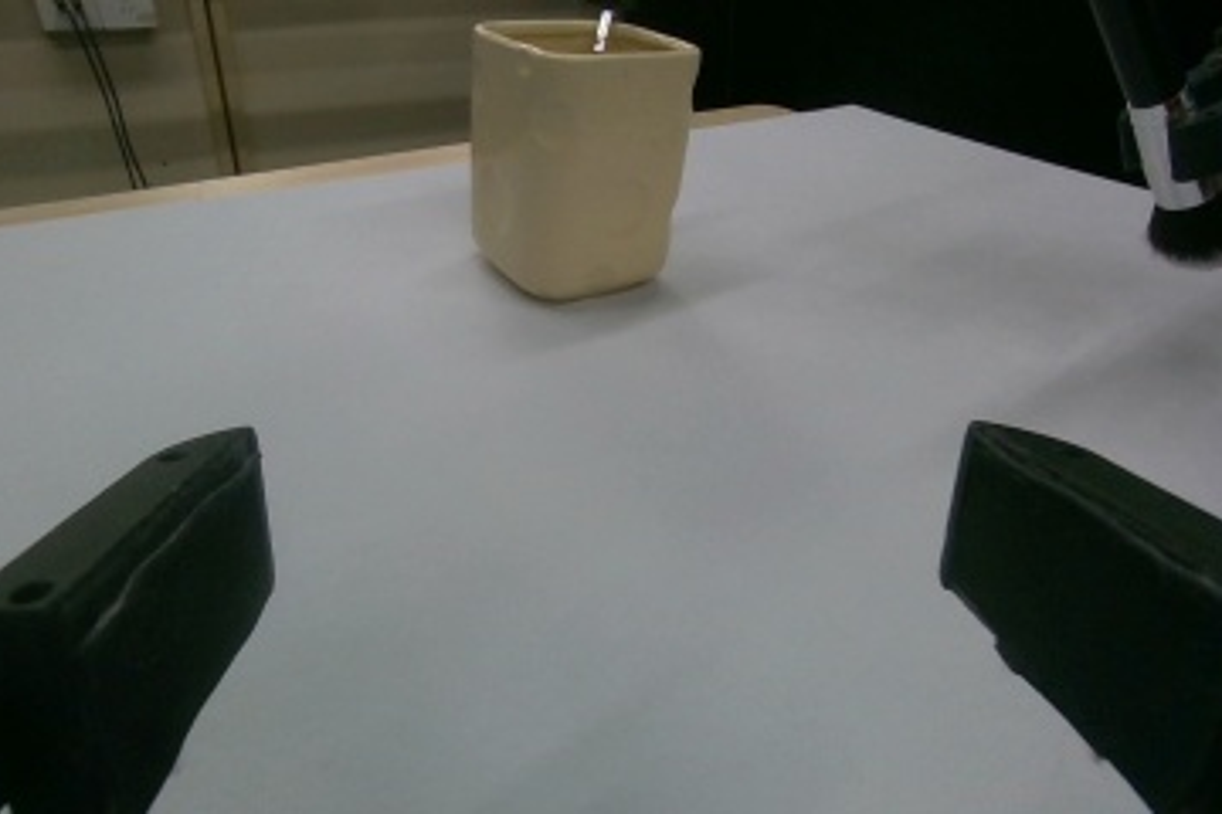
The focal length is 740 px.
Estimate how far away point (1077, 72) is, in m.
0.907
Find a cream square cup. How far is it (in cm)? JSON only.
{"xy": [578, 110], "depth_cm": 28.9}
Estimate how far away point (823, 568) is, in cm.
22.1
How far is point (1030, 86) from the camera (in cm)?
96.4
